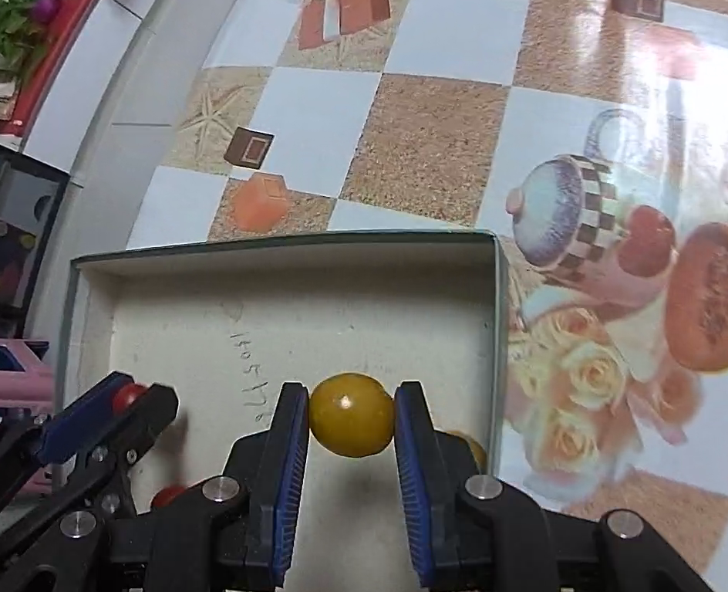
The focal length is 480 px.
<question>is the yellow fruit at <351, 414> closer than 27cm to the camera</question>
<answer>yep</answer>
